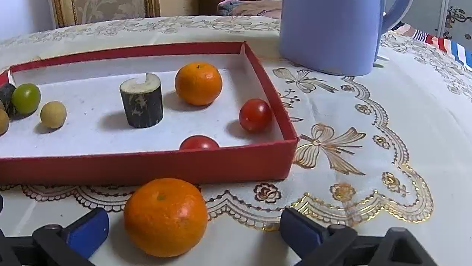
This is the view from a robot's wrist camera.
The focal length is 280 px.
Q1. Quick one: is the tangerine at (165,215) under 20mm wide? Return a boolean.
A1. false

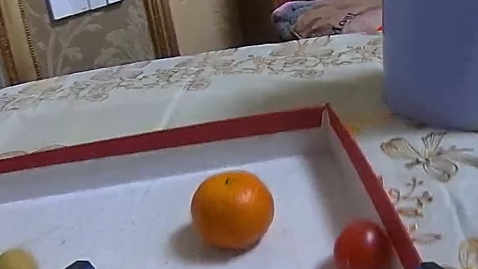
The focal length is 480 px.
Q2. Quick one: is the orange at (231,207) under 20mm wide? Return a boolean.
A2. false

